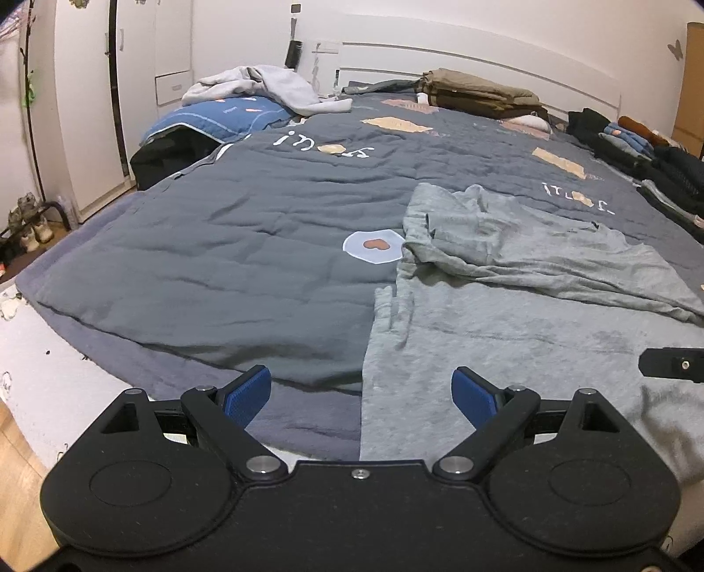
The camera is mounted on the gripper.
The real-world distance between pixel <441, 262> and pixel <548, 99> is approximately 75.2 inches.
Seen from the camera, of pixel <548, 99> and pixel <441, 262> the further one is pixel <548, 99>.
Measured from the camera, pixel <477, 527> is 1.7 inches away.
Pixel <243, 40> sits 63.5 inches from the camera.
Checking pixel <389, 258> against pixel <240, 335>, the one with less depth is pixel <240, 335>.
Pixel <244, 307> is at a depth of 10.5 inches.
